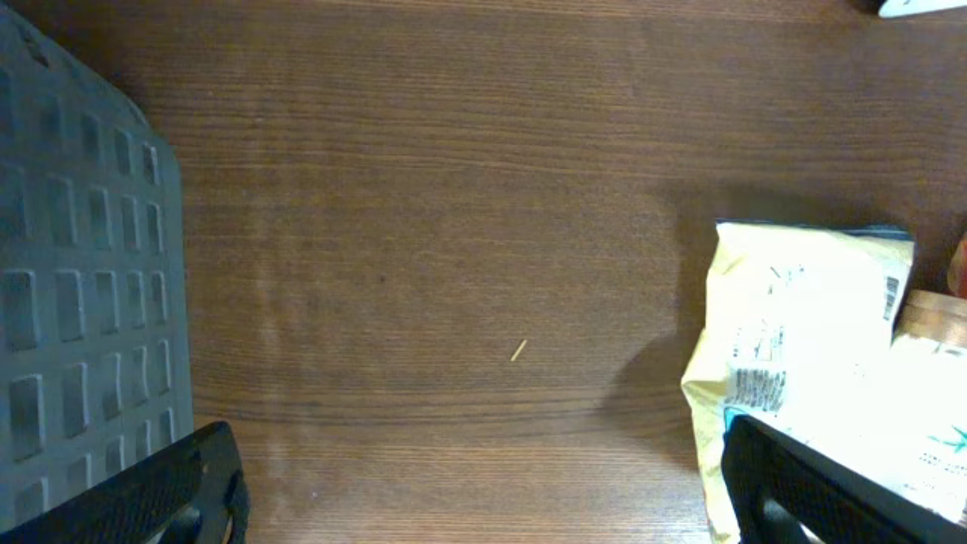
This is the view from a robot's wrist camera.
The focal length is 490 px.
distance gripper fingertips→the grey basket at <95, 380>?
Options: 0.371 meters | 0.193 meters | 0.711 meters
0.193 meters
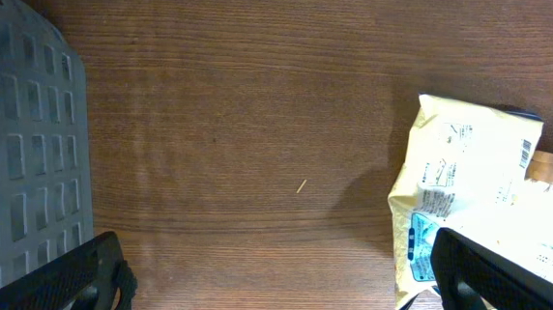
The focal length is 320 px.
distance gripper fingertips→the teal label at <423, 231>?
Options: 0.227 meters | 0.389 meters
0.227 meters
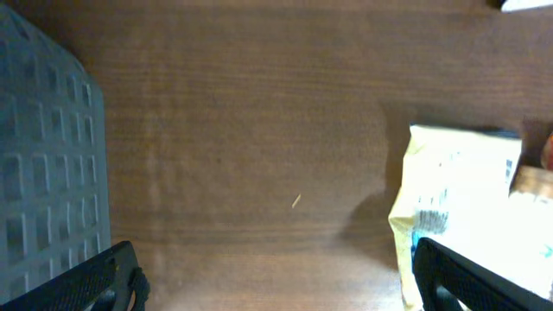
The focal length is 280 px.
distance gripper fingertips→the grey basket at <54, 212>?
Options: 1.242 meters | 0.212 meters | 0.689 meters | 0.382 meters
0.212 meters
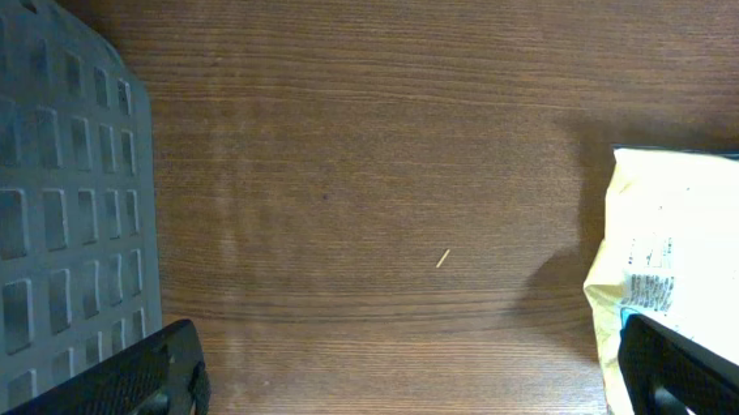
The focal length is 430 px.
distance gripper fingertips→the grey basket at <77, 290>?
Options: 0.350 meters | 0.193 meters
0.193 meters
